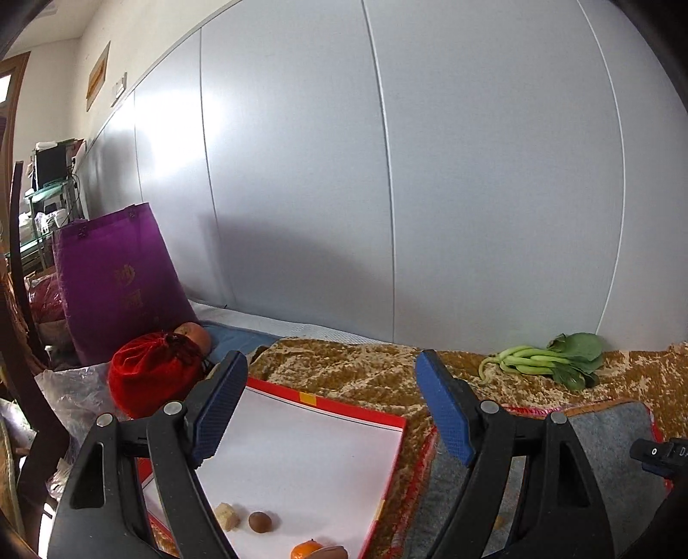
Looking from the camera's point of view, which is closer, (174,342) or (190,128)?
(174,342)

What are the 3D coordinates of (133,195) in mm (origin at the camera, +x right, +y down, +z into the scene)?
(-684, -298, 698)

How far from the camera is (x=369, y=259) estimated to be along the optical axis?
1.382 feet

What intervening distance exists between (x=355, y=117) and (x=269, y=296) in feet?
1.276

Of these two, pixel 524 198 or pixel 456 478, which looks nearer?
pixel 456 478

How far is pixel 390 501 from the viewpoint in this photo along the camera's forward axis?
19.6cm

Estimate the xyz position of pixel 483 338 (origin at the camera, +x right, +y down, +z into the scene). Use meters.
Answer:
(0.253, 0.094, 0.378)

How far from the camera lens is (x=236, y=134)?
1.421 feet

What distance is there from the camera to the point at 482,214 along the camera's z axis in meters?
0.315

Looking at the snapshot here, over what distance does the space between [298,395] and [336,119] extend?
15.97 inches

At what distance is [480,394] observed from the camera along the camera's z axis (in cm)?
29.6

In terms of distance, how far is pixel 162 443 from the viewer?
5.1 centimetres

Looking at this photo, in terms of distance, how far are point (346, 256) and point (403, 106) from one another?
0.838 feet

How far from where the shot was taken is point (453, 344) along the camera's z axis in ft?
1.340

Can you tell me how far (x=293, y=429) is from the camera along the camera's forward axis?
0.987ft

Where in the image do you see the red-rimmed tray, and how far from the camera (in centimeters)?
(324,435), 29.1 centimeters

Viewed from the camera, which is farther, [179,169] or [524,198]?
[179,169]

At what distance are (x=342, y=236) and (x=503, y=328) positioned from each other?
30.6 cm
